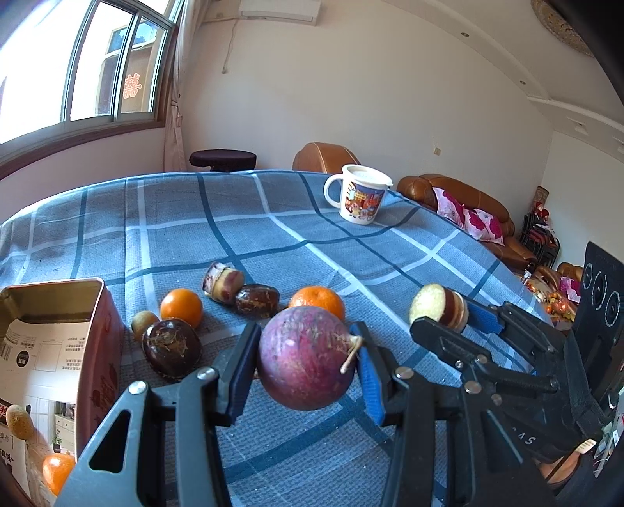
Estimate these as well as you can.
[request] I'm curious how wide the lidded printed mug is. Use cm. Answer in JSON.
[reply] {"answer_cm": 11.2}
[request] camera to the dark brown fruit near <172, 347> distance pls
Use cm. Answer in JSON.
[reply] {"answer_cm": 13.4}
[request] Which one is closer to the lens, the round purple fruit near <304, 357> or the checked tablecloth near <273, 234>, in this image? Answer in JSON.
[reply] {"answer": "round purple fruit"}
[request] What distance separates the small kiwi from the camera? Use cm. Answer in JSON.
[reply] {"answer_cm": 14.4}
